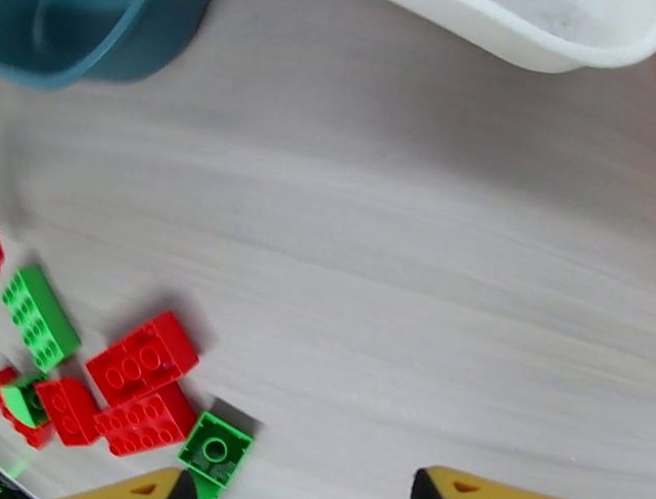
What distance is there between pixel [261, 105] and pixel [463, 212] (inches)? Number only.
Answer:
4.1
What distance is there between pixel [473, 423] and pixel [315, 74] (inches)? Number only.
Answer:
7.2
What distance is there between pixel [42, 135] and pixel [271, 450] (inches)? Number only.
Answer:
9.4
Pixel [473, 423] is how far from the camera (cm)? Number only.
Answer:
19.5
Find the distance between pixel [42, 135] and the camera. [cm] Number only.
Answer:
22.0
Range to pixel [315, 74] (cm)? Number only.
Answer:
18.5
